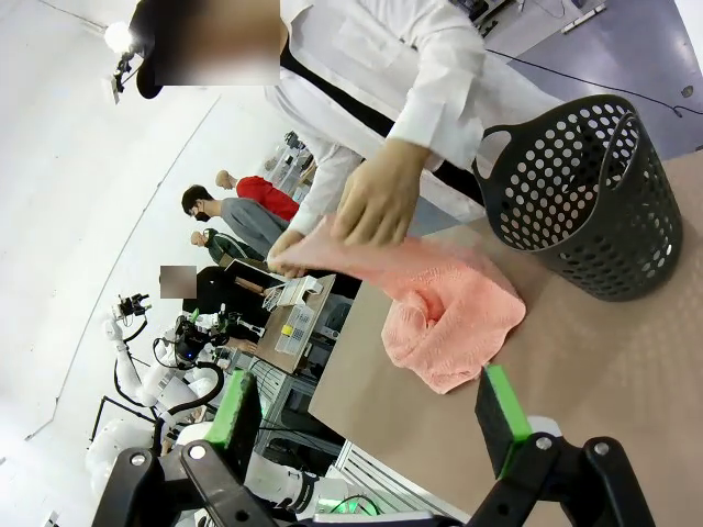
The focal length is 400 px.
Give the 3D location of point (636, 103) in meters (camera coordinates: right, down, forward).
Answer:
(1.529, -0.905, 1.621)

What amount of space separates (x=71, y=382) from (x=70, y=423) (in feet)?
1.508

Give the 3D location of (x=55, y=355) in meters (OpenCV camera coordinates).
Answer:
(-3.088, 0.870, 3.240)

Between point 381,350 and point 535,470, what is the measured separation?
95.0 centimetres

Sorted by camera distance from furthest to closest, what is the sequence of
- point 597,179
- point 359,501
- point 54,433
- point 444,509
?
point 54,433 → point 359,501 → point 444,509 → point 597,179

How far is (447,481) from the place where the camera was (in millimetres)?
594

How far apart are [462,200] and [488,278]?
0.943 ft

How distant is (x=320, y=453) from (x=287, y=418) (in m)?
0.373

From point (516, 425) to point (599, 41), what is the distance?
3110 millimetres

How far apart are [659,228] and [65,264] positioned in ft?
14.601

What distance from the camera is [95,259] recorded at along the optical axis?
3.483m

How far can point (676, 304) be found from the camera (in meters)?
0.390

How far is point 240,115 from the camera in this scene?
4.222 metres

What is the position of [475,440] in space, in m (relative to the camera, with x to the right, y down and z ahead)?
(0.200, 0.279, 0.593)

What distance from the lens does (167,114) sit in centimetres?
384.7

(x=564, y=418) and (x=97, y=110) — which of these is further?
(x=97, y=110)

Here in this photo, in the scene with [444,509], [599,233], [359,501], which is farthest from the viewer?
[359,501]

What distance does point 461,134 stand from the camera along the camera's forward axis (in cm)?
51.4

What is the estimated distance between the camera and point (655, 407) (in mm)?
356

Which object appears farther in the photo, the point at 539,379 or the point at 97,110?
the point at 97,110

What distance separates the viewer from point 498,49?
137.27 inches

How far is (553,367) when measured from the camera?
1.755ft

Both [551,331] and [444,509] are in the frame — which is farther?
[444,509]
